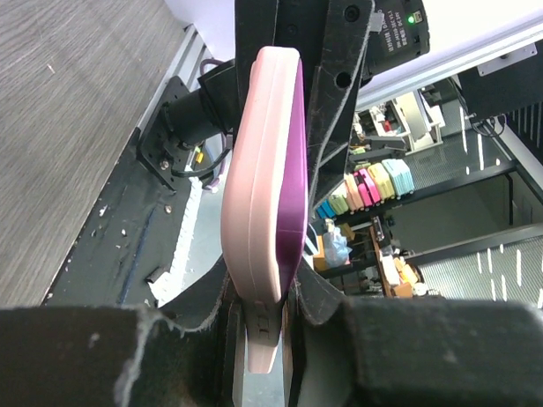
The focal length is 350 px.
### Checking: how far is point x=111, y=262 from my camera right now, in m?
0.303 m.

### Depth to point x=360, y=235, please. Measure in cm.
411.1 cm.

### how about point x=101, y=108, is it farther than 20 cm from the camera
Yes.

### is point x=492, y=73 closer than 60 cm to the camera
No.

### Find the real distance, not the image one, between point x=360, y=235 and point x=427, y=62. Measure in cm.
352.8 cm.

